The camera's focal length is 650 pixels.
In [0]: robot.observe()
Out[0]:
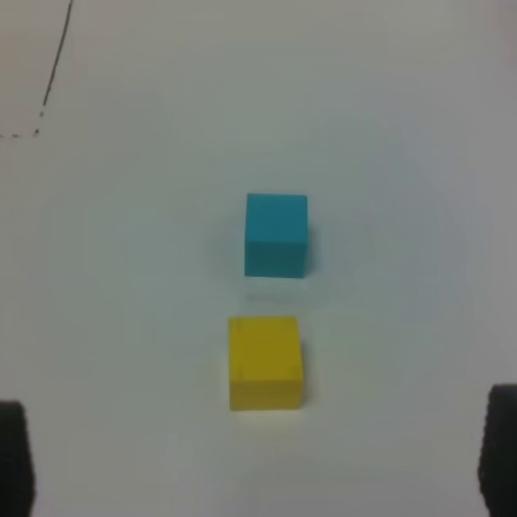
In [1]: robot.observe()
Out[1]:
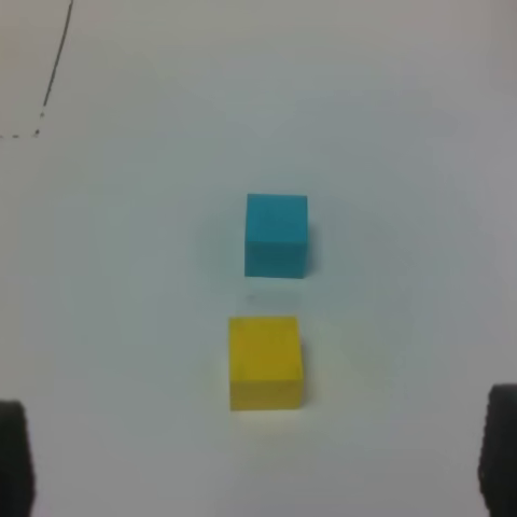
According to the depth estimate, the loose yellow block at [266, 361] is 359 mm from the camera.
